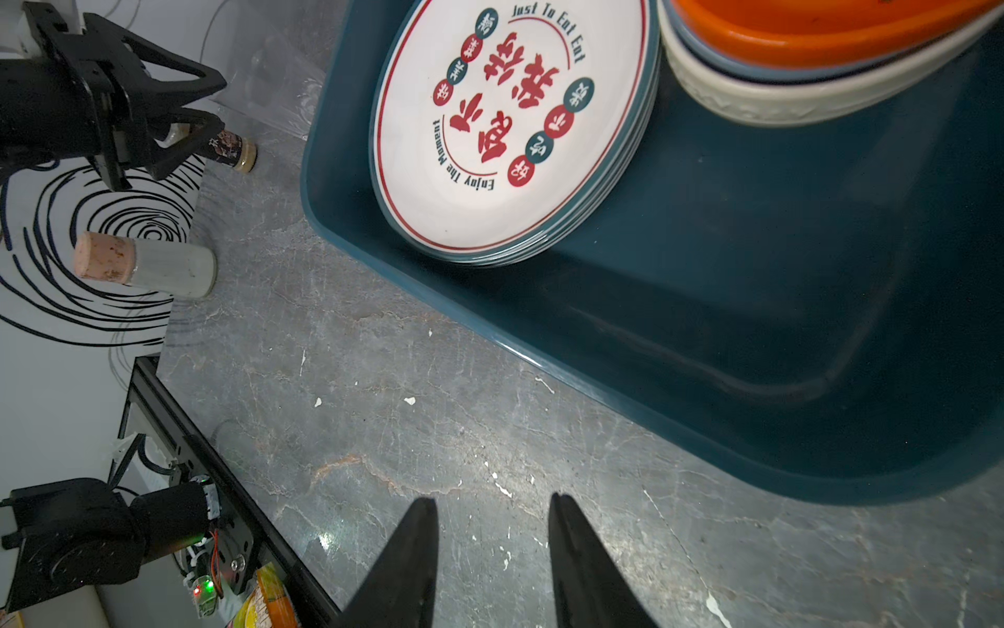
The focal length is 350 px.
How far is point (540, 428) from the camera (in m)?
0.230
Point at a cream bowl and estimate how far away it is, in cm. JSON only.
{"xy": [788, 98], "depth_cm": 12.6}
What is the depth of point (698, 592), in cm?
18.1
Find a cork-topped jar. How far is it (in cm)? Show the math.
Position in the image: (146, 267)
Opposite edges: (141, 288), (149, 239)
Size in pixels = √((149 − 141)² + (288 − 239)²) = 50 px
True size ≈ 5.5 cm
Depth = focal length × true size ÷ size in pixels = 350 × 5.5 ÷ 50 = 38.5 cm
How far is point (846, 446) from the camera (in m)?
0.123
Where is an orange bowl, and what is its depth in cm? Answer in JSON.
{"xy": [815, 27], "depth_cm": 9.7}
